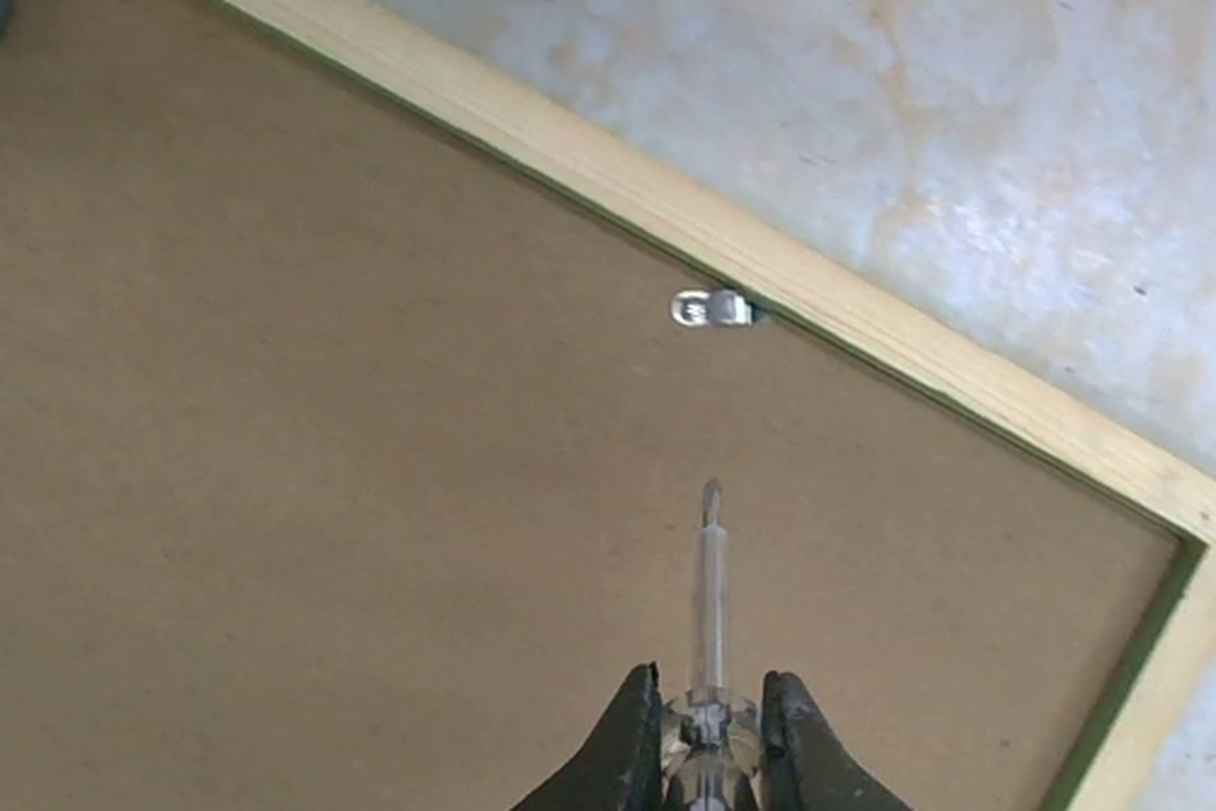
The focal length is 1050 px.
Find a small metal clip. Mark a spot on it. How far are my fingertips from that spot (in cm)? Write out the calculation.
Where the fingertips would meet: pixel (719, 700), depth ≈ 14.9 cm
Small metal clip: pixel (706, 308), depth ≈ 24.8 cm
Ahead = object depth - fingertip depth = 24.8 - 14.9 = 9.9 cm
Right of the fingertips ≈ -0.3 cm
Down from the fingertips ≈ -8.0 cm
Straight-line distance = sqrt(ahead^2 + right^2 + down^2) = sqrt(9.9^2 + (-0.3)^2 + (-8.0)^2) = 12.7 cm
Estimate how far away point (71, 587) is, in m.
0.237
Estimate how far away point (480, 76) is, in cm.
23.7
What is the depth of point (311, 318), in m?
0.237
